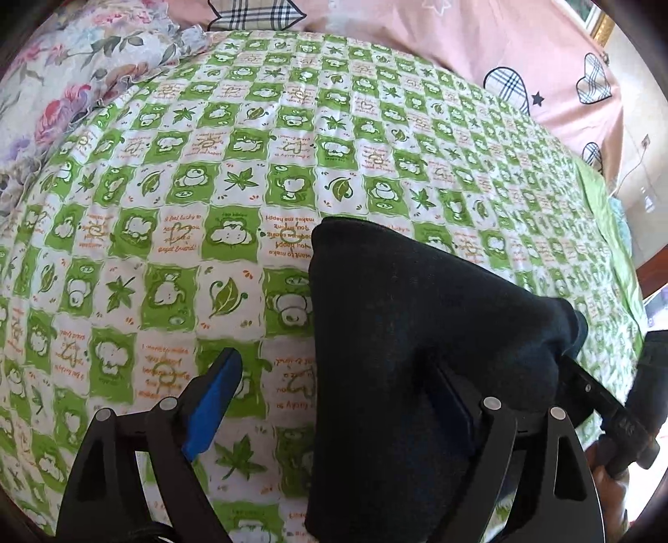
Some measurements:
(1) Along the viewing direction, how far away is the green-checked bed sheet at column 166, row 251?
Solution: roughly 14.6 centimetres
(2) Along the viewing direction, how far away is the black pants at column 417, row 355?
Solution: roughly 10.8 centimetres
(3) Along the viewing direction, how far away is point column 509, row 414?
Solution: roughly 6.1 centimetres
(4) Along the viewing direction, how far away is point column 277, row 367?
Solution: roughly 13.3 centimetres
(5) Along the viewing direction, how far away is point column 199, row 301?
Solution: roughly 13.8 centimetres
(6) Along the viewing direction, how far away is point column 296, row 204?
Solution: roughly 18.2 centimetres
(7) Given 9 centimetres, is point column 282, row 290 nearer the camera than that?
Solution: no
